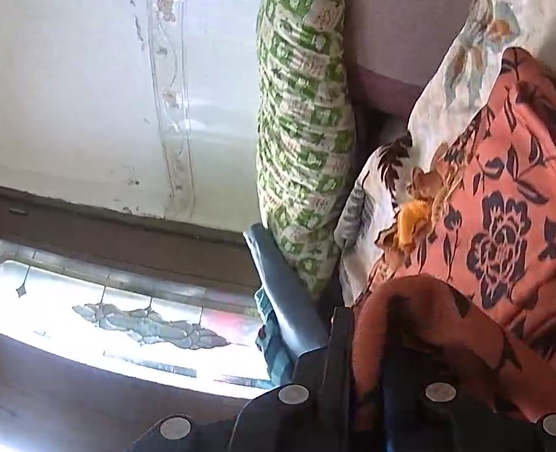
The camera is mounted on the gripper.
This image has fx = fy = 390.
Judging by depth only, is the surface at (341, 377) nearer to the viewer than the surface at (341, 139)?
Yep.
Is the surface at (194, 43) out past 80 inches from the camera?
Nope.
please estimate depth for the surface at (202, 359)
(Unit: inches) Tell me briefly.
Its depth is about 47.5 inches.
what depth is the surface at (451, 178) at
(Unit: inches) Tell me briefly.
The depth is 13.4 inches.
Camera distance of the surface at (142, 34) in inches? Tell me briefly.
Roughly 34.1 inches from the viewpoint.
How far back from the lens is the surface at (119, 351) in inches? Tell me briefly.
Roughly 46.8 inches.
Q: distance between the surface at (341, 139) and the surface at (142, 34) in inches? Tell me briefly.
I get 25.7 inches.
